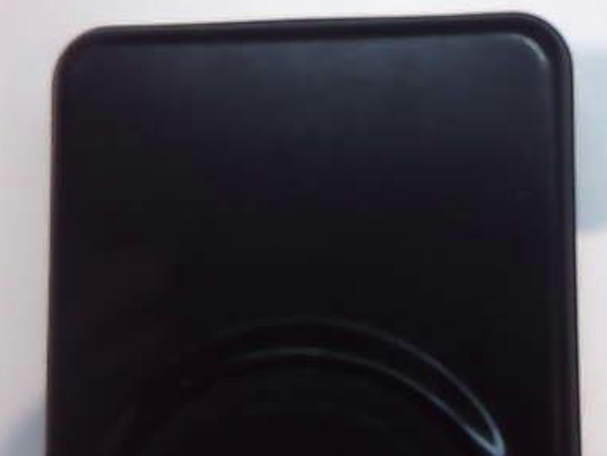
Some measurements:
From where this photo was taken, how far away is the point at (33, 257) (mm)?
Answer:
It's about 115 mm away.
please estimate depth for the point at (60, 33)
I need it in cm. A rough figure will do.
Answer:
Its depth is about 12 cm.
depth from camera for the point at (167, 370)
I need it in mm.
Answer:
Roughly 88 mm.
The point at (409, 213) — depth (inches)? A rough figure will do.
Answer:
Its depth is about 3 in.
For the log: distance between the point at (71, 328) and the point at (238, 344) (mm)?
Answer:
Around 22 mm, point to point.
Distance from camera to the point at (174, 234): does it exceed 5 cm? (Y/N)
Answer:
Y
